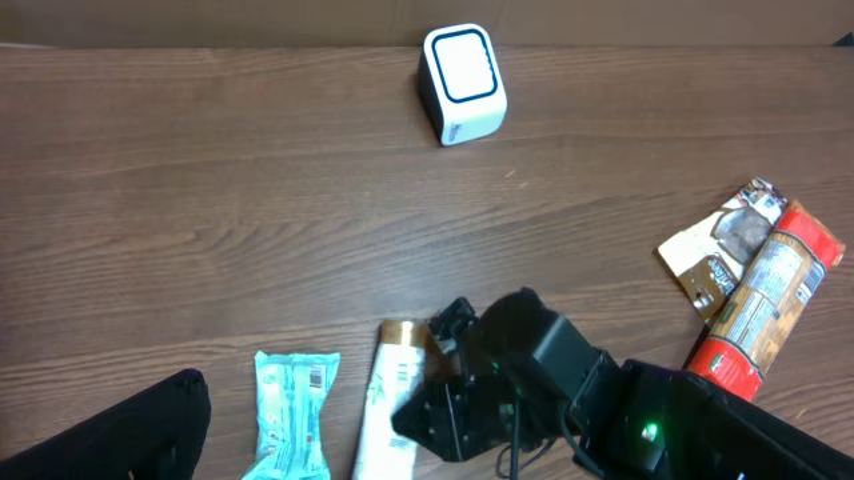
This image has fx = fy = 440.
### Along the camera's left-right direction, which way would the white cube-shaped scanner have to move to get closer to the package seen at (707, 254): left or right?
Right.

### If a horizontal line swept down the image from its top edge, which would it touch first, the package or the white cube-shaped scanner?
The white cube-shaped scanner.

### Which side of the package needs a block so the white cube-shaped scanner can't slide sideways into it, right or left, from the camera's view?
Left.

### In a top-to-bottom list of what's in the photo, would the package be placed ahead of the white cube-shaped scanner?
No.

